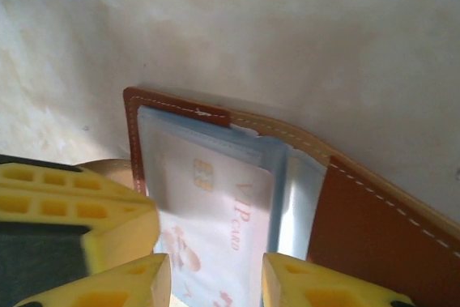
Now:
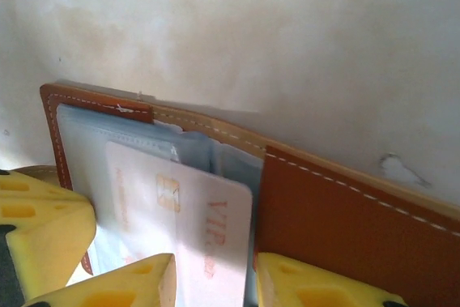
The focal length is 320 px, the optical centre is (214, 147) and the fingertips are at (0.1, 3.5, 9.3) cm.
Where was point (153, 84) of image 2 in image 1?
[233, 91]
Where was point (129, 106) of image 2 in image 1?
[208, 110]
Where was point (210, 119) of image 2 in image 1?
[286, 125]
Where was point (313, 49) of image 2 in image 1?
[396, 64]
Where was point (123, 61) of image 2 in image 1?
[206, 70]
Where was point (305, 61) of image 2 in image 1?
[386, 76]
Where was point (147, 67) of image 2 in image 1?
[229, 76]
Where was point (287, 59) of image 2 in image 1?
[368, 73]
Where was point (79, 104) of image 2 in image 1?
[159, 107]
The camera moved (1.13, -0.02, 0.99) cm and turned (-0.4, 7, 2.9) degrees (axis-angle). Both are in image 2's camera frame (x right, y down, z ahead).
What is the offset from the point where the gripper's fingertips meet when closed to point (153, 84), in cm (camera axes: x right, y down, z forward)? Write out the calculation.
Match in image 1: (233, 91)
Lens distortion: small
Corrected for the turn = (233, 91) rotated by (0.4, -7, -2.9) degrees = (191, 89)
Disparity in x = 191 - 153 = 38 px
Pixels from centre = 191 - 214 = -23 px
Depth = (focal length * move right - pixels from centre * move ahead) / disparity = (320 * 1.13 - (-23) * 0.99) / 38 = (361.6 - (-22.77)) / 38 = 384.37 / 38 = 10.1 cm
Right of the camera = (x - centre x) * depth / focal length = (153 - 214) * 10.1 / 320 = -1.9 cm
Down from the camera = (y - centre y) * depth / focal length = (84 - 147) * 10.1 / 320 = -2.0 cm
Offset = (right, down, depth) - fingertips = (-1.9, -2.0, 10.1) - (0.1, 3.5, 9.3) = (-2.0, -5.5, 0.8) cm
Between the fingers? no
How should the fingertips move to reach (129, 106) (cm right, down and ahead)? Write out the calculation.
Match in image 1: (208, 110)
Lens distortion: small
Corrected for the turn = (208, 110) rotated by (0.4, -7, -2.9) degrees = (167, 109)
Disparity in x = 167 - 129 = 38 px
Pixels from centre = 167 - 214 = -47 px
Depth = (focal length * move right - pixels from centre * move ahead) / disparity = (320 * 1.13 - (-47) * 0.99) / 38 = (361.6 - (-46.53)) / 38 = 408.13 / 38 = 10.7 cm
Right of the camera = (x - centre x) * depth / focal length = (129 - 214) * 10.7 / 320 = -2.8 cm
Down from the camera = (y - centre y) * depth / focal length = (106 - 147) * 10.7 / 320 = -1.4 cm
Offset = (right, down, depth) - fingertips = (-2.8, -1.4, 10.7) - (0.1, 3.5, 9.3) = (-2.9, -4.9, 1.4) cm
Between the fingers? no
